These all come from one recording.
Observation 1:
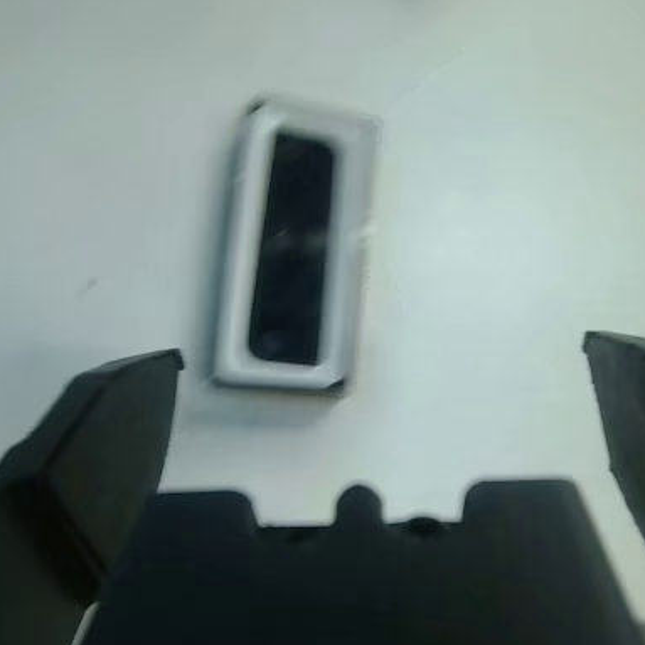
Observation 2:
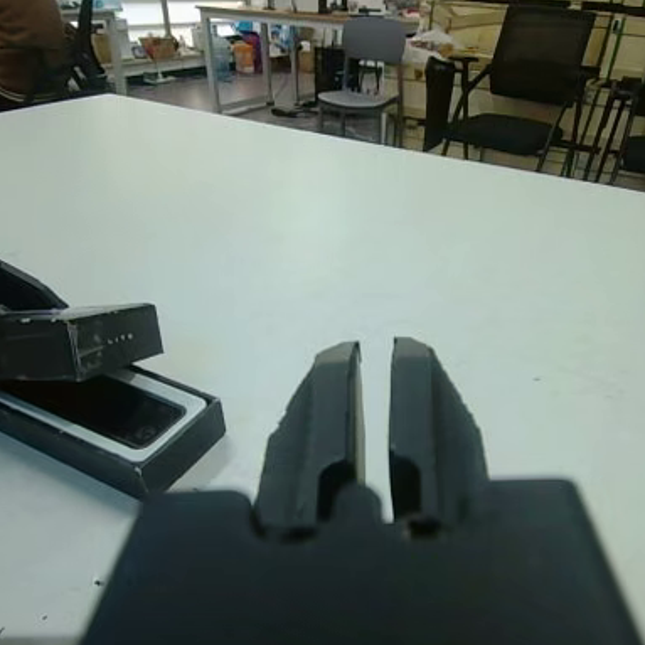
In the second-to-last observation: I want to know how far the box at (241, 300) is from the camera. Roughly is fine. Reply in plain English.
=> Judging by eye, the box at (241, 300) is 17 centimeters from the camera.
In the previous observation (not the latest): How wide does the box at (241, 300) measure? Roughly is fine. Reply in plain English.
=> The box at (241, 300) is approximately 5 centimeters in width.
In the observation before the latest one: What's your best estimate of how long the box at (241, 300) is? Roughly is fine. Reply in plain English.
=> Tip to tip, the box at (241, 300) measures about 10 centimeters.
